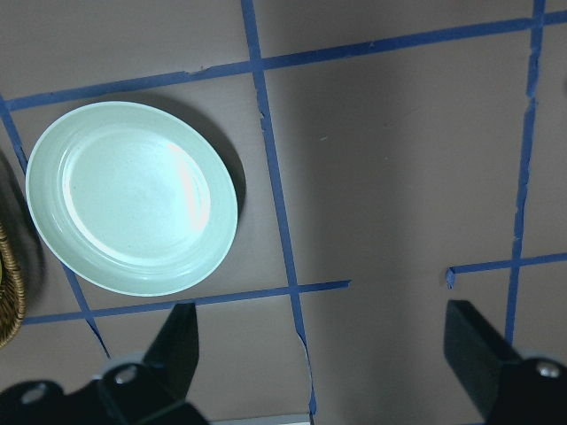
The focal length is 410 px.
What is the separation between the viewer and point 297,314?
46.8 centimetres

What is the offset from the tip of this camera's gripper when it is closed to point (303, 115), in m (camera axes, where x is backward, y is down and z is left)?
(-0.217, -0.126, 0.000)

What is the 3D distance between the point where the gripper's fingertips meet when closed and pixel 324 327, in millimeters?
330

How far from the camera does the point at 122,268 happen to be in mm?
429

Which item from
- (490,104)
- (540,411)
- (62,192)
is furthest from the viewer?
(62,192)

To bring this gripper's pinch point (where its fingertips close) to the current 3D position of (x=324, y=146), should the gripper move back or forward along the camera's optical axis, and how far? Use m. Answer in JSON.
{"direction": "forward", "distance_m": 0.229}

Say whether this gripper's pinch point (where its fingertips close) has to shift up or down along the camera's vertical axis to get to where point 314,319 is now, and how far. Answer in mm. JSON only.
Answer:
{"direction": "down", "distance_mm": 84}

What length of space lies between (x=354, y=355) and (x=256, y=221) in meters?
0.208

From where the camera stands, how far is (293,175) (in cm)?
40.0

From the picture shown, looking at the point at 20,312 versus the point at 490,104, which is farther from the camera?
the point at 20,312

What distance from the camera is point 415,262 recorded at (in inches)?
17.27

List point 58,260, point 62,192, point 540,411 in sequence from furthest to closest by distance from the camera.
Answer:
1. point 58,260
2. point 62,192
3. point 540,411

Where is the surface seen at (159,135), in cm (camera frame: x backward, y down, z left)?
(-37.6, -6.9, 11.9)

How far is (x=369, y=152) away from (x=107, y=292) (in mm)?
320

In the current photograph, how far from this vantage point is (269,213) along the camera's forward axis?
0.416 meters

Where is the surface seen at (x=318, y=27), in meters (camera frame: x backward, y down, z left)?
(-0.346, -0.154, -0.024)

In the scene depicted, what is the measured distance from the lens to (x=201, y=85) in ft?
1.201

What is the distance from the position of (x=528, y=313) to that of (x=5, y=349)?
0.612 metres

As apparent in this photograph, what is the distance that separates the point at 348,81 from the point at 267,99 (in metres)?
0.074

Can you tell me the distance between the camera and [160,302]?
46.3 cm

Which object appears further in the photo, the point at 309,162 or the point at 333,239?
the point at 333,239

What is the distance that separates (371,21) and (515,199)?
0.222m

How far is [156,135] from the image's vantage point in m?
0.376

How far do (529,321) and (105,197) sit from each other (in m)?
0.477

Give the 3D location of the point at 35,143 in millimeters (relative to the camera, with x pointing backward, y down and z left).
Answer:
(-390, -64, 240)

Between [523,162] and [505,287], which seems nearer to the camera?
[523,162]

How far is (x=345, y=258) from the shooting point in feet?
1.432
